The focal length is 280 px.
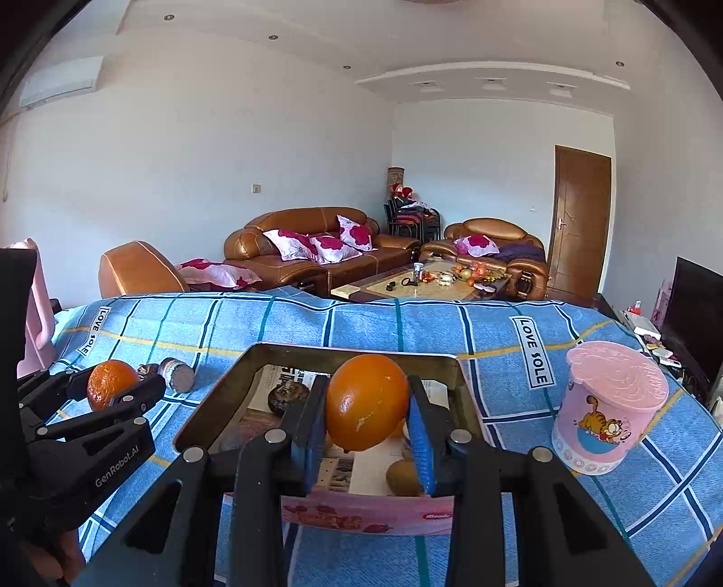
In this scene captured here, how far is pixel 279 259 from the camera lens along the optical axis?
7.046 feet

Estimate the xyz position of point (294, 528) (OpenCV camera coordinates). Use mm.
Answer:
(-45, 139, 132)

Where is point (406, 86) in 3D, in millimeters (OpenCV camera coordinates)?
(623, -3341, 3110)

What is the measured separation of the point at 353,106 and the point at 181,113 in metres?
2.453

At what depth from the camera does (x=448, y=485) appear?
62mm

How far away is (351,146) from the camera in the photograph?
334.6cm

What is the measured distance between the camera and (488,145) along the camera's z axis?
3.295 m

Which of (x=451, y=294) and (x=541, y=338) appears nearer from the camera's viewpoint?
(x=541, y=338)

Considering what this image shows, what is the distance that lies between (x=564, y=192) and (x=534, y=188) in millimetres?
472

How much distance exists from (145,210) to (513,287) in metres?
3.613

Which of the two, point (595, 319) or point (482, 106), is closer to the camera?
point (595, 319)

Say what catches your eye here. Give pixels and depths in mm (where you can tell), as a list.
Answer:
- pink cartoon cup [608,409]
- smooth orange [366,409]: 95 mm

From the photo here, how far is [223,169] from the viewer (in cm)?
208.5

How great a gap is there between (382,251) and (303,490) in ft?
10.178

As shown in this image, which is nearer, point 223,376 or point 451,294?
point 223,376

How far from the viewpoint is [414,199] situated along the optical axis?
4030 millimetres

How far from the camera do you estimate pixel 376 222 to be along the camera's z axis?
372.6cm

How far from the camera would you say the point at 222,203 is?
219.9cm
